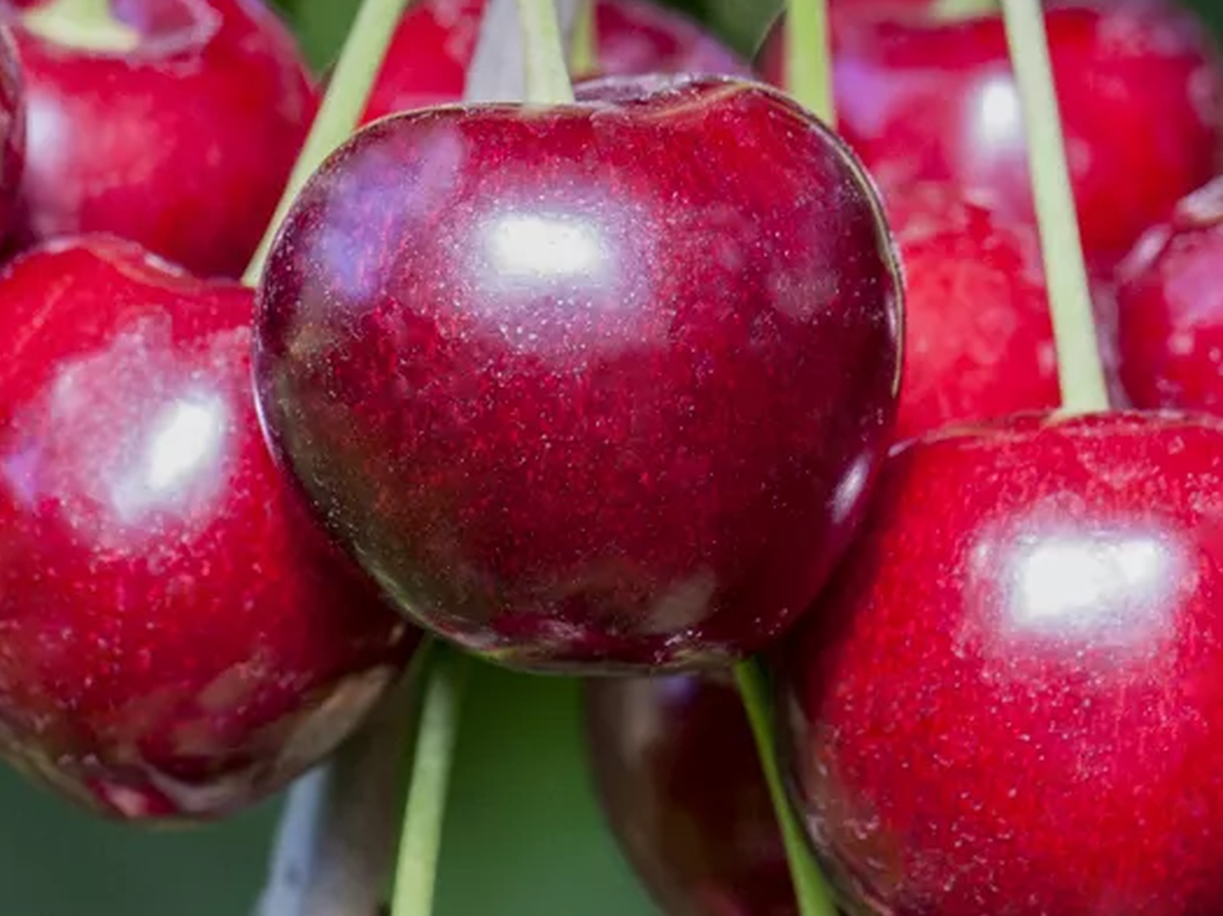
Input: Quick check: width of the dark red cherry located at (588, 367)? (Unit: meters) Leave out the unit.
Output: 0.022
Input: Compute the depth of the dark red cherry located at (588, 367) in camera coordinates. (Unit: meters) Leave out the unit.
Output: 0.228
